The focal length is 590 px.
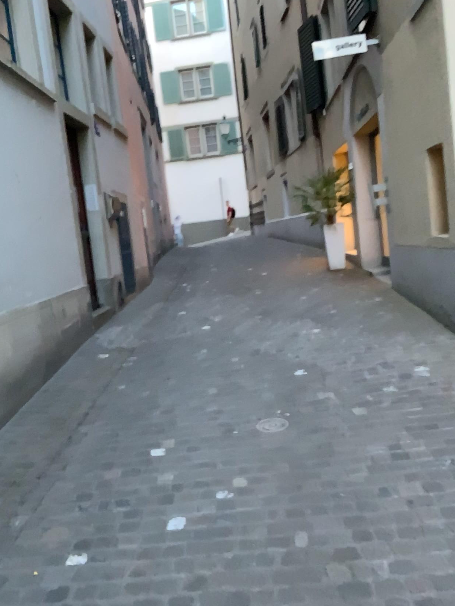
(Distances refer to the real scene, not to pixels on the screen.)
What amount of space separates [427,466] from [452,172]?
245 cm

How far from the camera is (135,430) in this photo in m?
3.58

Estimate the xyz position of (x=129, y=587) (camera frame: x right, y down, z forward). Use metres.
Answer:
(-0.35, 1.03, 2.15)

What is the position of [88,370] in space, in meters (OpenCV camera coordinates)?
(-1.15, 0.56, 4.88)

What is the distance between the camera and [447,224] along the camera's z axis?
4.59 meters

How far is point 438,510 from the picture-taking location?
242 cm

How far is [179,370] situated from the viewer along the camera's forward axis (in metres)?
4.69

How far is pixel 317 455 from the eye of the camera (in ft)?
9.91

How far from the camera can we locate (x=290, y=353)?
4819 mm

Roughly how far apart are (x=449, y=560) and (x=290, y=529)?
0.61 metres

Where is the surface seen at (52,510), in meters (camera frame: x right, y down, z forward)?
(-0.81, 0.96, 2.73)

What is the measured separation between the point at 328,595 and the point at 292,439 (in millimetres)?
1264

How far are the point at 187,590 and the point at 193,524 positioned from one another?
411 millimetres

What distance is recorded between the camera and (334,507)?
2530 millimetres

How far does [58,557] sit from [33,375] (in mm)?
2271

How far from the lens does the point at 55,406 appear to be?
4.11m

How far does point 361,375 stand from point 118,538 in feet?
7.32

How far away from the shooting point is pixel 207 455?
3151 millimetres
